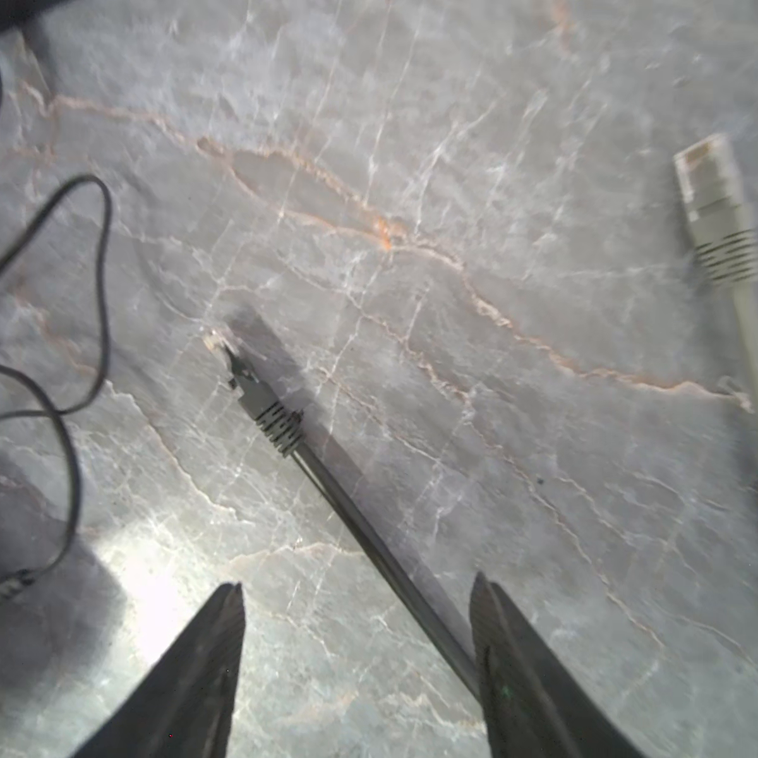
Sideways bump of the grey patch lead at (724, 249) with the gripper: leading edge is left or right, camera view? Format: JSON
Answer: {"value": "right"}
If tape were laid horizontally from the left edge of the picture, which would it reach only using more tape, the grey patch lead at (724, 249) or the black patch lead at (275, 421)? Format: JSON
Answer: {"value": "the grey patch lead"}
